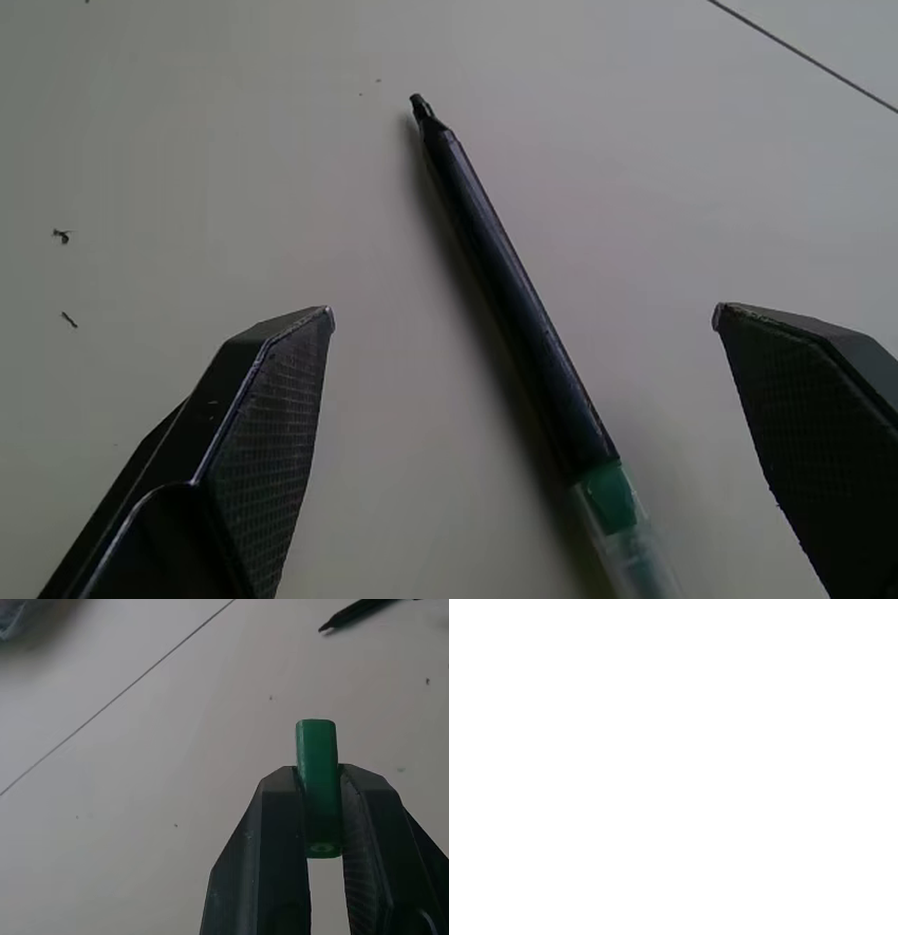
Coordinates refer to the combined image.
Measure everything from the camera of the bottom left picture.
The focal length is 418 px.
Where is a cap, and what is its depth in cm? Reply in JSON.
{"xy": [318, 776], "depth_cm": 9.4}
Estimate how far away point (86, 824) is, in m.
0.20
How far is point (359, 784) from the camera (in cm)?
8.2
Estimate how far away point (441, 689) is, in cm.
23.7
